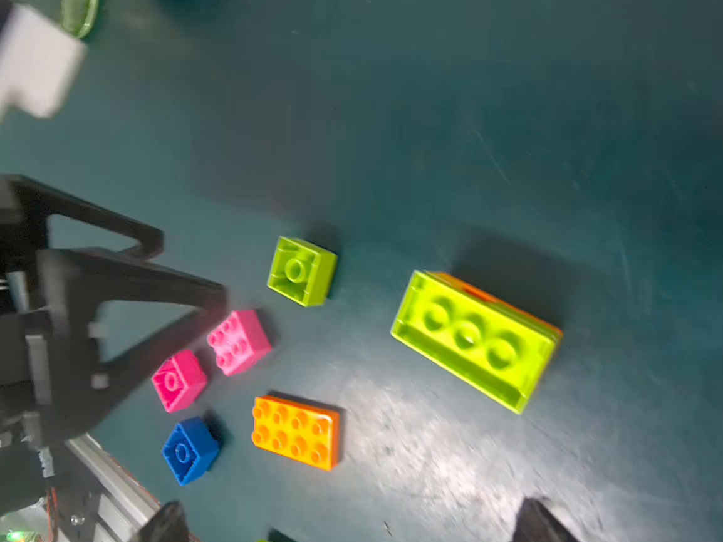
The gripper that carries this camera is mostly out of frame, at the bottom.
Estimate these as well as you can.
Measured along the approach axis, the fingertips are short of the lego at (491, 343) by 94mm.
The left/right gap between the gripper fingers and the lego at (491, 343) measures 64mm right.
Along the tool axis, the lime green brick at (303, 265) sits beyond the tool tip by 182mm.
